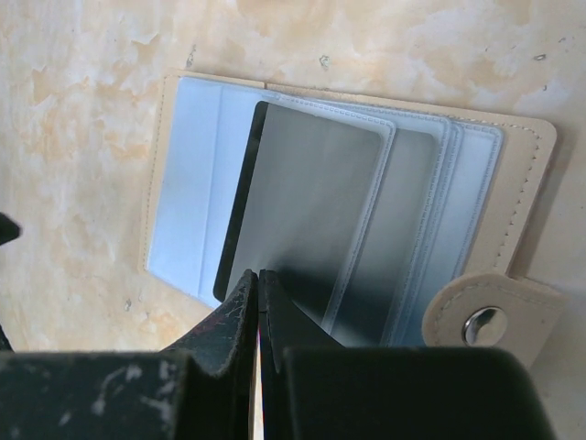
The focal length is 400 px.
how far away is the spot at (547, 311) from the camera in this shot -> 9.3 cm.
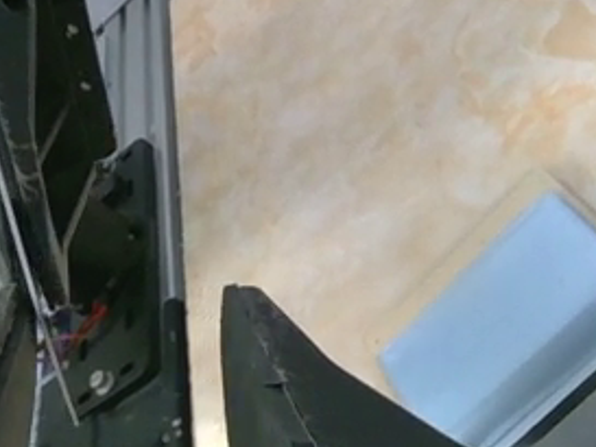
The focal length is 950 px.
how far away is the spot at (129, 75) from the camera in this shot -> 72.1 cm.
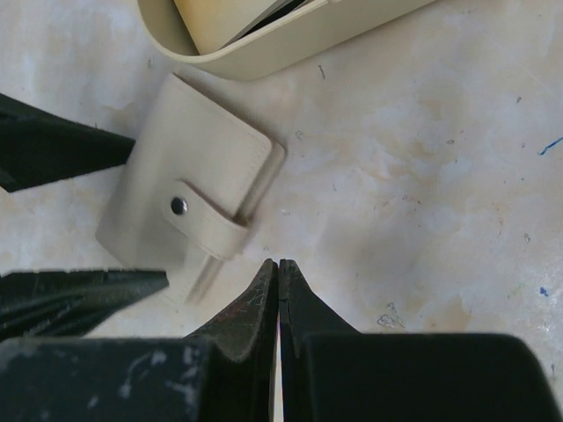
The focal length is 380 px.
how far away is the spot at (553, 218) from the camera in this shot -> 14.2 cm.
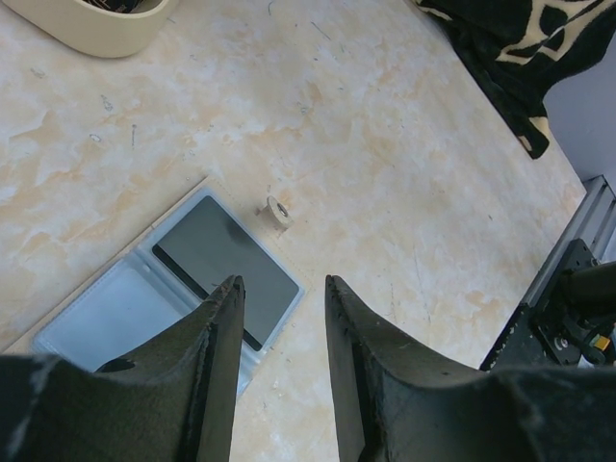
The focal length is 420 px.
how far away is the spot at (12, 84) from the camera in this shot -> 21.4 cm.
